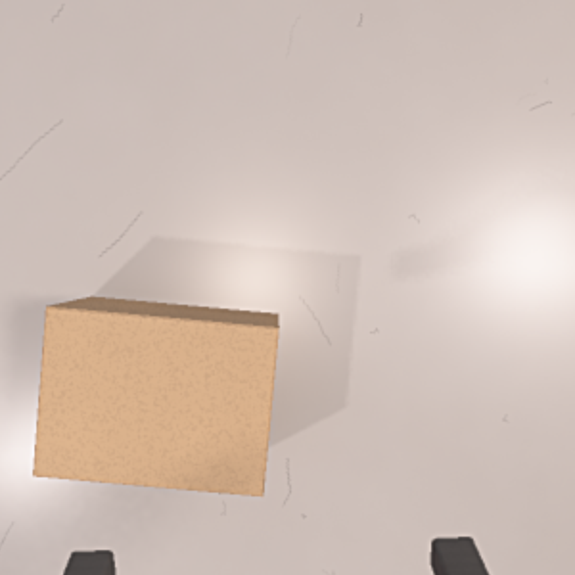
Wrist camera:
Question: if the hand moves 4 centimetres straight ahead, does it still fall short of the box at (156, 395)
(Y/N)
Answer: Y

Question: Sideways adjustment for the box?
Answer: left by 3.9 centimetres

